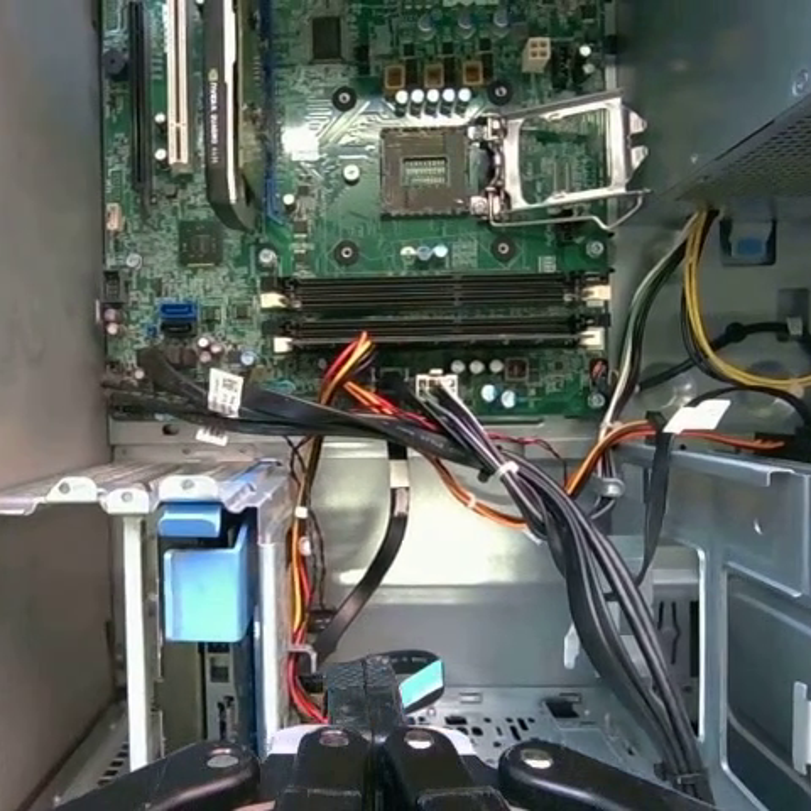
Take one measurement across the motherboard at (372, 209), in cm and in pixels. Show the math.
Physical size ≈ 23.5 cm
Endpoints: (107, 209), (602, 209)
Apparent size = 602 - 107 = 495 px
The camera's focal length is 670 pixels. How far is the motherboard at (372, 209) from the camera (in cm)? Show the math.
Distance from the camera = focal length · physical size / apparent size = 670 · 23.5 / 495 = 31.8 cm
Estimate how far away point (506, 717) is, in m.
0.33
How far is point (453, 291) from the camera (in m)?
0.32
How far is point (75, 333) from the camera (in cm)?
30.1
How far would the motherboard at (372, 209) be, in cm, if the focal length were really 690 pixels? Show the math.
Distance from the camera = focal length · physical size / apparent size = 690 · 23.5 / 495 = 32.8 cm
